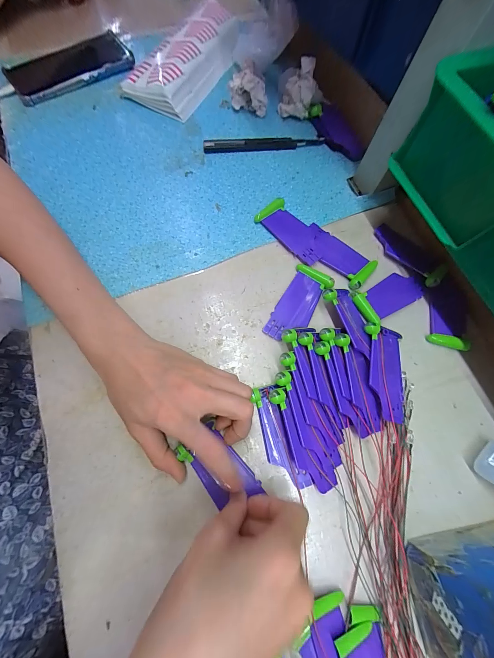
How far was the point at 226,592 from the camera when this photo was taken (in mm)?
127

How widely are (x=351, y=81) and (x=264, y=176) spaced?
15.4 centimetres

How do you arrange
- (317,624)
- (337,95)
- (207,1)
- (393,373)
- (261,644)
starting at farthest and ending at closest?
(207,1)
(337,95)
(393,373)
(317,624)
(261,644)

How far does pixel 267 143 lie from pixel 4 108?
1.150 feet

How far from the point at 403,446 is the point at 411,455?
1.2cm

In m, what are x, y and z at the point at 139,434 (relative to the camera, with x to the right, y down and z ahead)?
(-0.086, 0.085, 0.206)

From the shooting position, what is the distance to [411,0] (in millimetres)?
244

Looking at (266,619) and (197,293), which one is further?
(197,293)

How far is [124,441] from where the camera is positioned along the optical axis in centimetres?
22.8

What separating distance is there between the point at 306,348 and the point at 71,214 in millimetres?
306

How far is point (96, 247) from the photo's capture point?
0.932ft

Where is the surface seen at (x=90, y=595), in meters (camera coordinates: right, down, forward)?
(-0.117, 0.201, 0.192)

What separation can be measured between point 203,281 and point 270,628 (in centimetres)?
25.8

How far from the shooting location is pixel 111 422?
233 mm

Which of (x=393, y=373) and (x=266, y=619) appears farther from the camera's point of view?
(x=393, y=373)

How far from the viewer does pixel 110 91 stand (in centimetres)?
36.2

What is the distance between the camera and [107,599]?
0.19 metres

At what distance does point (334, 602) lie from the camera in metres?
0.19

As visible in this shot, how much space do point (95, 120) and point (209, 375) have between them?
38.7 cm

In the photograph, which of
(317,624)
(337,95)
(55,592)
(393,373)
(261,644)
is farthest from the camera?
(337,95)

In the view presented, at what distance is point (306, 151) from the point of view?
0.34 metres

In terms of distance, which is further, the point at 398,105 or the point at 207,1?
the point at 207,1

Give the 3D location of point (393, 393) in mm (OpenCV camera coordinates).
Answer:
(137, 60, 240)
